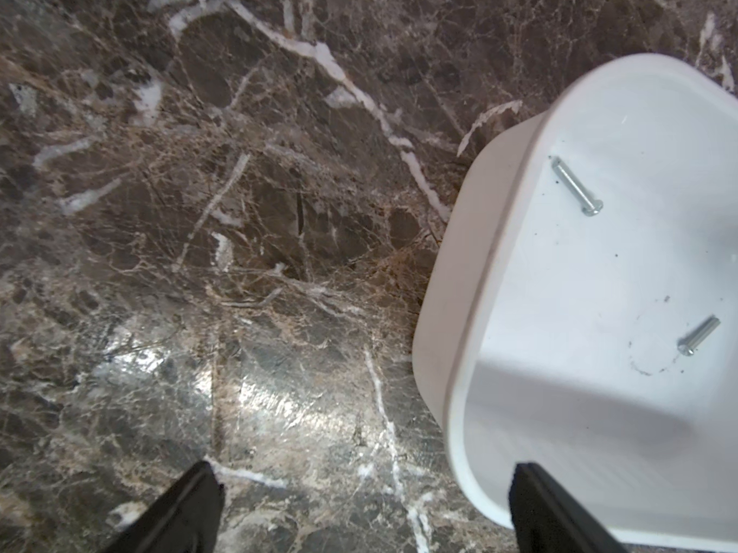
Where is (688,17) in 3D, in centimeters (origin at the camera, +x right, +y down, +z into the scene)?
(17.2, -13.1, 19.7)

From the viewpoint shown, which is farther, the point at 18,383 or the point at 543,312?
the point at 543,312

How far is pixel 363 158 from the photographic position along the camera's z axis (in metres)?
0.163

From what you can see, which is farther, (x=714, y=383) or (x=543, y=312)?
(x=714, y=383)

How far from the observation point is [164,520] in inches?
2.71

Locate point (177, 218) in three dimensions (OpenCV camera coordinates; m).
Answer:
(-0.078, -0.022, 0.148)

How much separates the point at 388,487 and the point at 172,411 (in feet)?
0.377

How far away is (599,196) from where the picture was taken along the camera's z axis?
195mm

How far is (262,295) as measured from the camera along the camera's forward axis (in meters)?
0.162

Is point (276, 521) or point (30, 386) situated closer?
point (30, 386)

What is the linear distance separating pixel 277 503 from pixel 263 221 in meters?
0.130

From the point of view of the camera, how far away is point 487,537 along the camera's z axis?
221 mm

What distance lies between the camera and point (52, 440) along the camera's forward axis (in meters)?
0.149

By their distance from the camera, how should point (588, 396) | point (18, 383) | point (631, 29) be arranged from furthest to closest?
point (588, 396) > point (631, 29) > point (18, 383)

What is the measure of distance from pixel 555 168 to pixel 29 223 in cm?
22.9

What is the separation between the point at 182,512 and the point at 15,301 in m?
0.122

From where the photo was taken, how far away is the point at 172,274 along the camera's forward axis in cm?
15.1

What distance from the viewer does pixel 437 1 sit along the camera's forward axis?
0.161m

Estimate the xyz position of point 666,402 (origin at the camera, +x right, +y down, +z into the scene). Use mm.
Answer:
(192, 76, 237)

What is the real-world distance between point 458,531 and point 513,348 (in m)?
0.107

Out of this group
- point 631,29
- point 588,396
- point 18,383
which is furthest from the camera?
point 588,396

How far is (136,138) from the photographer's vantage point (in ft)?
0.457
